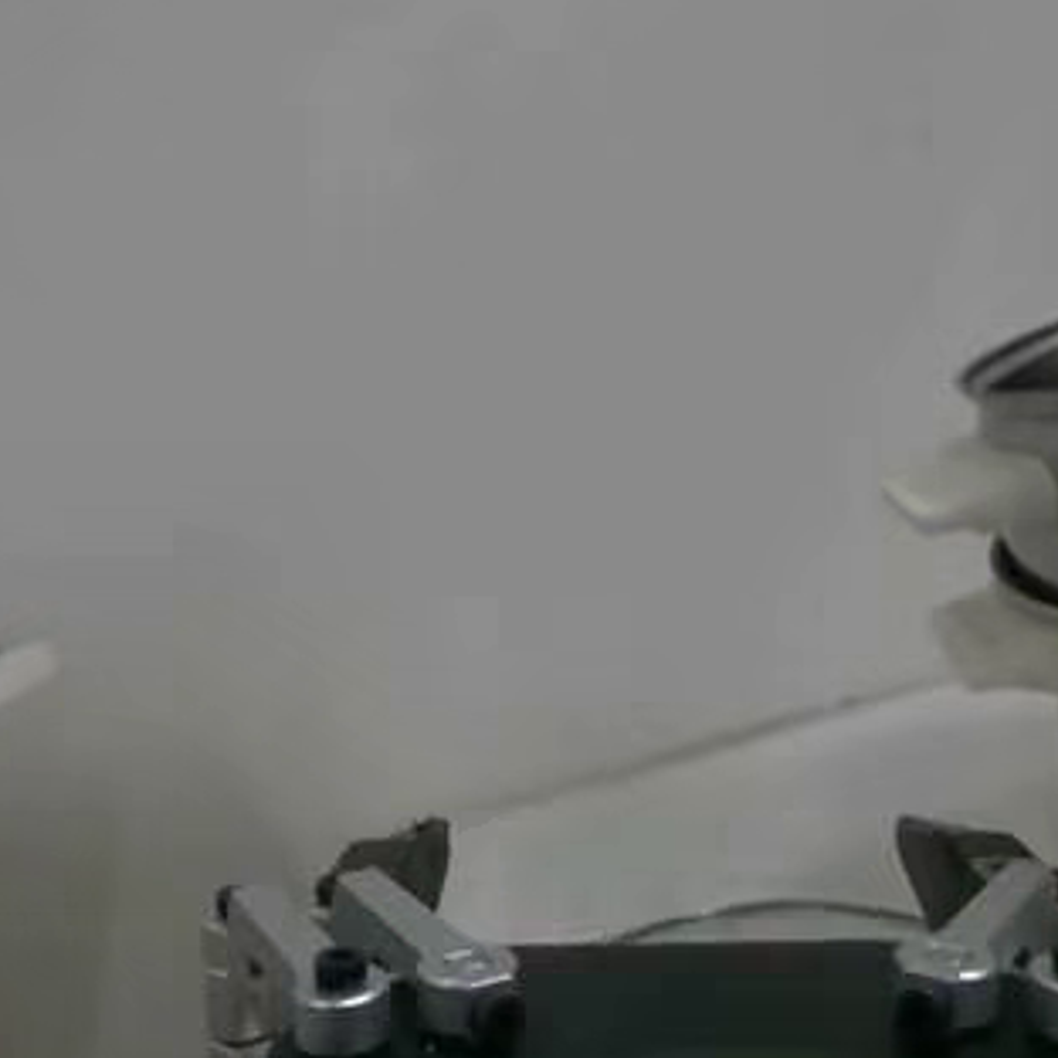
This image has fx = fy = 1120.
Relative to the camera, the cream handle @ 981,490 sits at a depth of 36 cm.
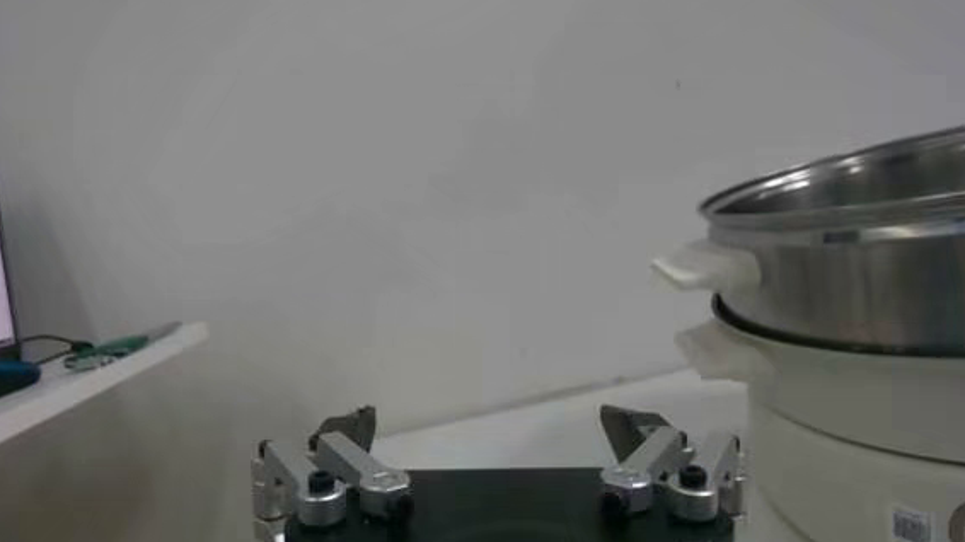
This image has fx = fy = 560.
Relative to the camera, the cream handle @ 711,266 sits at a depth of 33 cm.
